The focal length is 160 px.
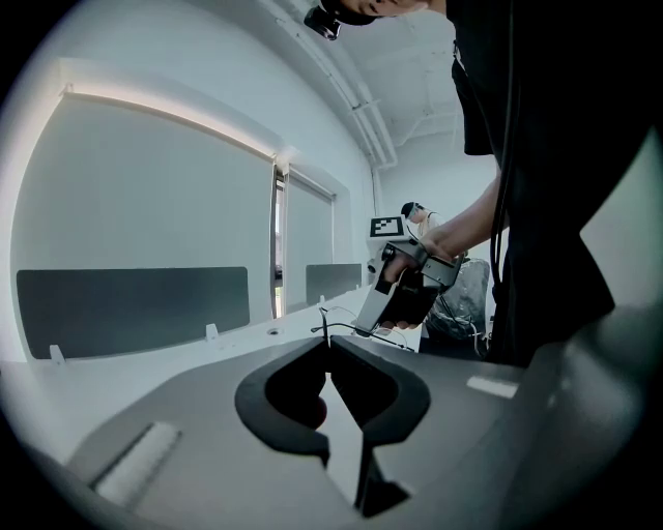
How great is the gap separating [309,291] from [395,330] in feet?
1.764

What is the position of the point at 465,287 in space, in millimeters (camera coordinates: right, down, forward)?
(973, 178, 913)

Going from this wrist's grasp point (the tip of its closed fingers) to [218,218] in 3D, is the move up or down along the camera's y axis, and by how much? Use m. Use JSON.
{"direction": "up", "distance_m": 0.285}

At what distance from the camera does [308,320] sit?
701 millimetres

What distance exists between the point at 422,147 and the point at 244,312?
424.5cm

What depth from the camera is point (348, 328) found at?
60.9 cm

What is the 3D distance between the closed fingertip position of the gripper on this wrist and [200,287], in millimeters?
545

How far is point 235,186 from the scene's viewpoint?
787 millimetres

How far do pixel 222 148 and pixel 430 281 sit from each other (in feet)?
3.754

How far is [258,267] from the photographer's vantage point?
92.5 cm

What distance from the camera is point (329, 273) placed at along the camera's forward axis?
3.697 ft

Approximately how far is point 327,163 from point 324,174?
155 mm

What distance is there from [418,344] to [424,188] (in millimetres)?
3336

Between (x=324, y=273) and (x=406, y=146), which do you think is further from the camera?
(x=406, y=146)

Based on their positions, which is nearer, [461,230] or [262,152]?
[461,230]

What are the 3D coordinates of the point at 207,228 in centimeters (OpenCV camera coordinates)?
(-61.7, -17.3, 65.7)

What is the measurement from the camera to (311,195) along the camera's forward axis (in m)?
1.486

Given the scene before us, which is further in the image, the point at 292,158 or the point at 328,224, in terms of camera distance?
the point at 328,224

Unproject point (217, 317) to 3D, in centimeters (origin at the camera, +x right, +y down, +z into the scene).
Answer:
(-40.6, 19.6, 47.0)

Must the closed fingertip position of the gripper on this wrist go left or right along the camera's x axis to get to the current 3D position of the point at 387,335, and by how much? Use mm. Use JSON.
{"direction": "right", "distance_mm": 201}

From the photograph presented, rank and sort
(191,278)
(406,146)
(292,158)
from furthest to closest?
(406,146), (292,158), (191,278)

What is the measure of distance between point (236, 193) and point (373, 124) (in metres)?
2.563

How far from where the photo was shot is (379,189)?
3.195 meters

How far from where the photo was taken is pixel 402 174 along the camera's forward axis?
298.8 cm

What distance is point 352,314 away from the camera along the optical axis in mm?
789

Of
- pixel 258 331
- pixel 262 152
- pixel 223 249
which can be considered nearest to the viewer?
pixel 258 331

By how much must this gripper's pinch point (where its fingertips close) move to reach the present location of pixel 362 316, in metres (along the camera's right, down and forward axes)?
(0.034, 0.018, 0.088)
